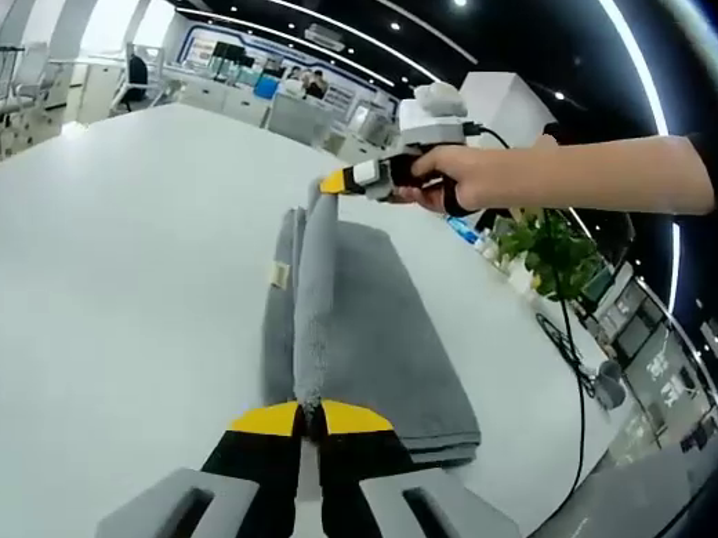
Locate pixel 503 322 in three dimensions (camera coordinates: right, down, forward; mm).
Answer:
(298, 106, 541)

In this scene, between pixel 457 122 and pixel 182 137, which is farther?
pixel 182 137

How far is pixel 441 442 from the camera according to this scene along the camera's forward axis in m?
0.183

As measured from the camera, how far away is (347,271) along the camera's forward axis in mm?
333

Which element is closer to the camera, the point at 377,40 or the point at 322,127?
the point at 322,127

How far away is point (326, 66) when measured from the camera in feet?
17.159

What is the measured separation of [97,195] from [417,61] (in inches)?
227.52

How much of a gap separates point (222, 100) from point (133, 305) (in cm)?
268.6

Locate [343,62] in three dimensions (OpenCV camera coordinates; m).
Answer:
(-0.190, -4.473, 5.214)

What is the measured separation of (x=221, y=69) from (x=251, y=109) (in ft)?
11.750

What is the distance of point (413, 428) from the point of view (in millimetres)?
186

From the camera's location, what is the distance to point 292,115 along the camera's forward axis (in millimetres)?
2183

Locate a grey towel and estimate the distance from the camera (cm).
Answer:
[366, 334], 25.6 cm

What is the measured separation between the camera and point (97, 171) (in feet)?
0.809

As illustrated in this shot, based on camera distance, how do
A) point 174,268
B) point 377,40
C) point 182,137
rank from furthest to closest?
point 377,40, point 182,137, point 174,268

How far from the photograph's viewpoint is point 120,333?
137 mm

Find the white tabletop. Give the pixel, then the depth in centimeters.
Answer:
(69, 251), 14.8 centimeters

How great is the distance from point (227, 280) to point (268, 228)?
0.132m

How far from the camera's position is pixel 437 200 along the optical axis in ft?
0.968
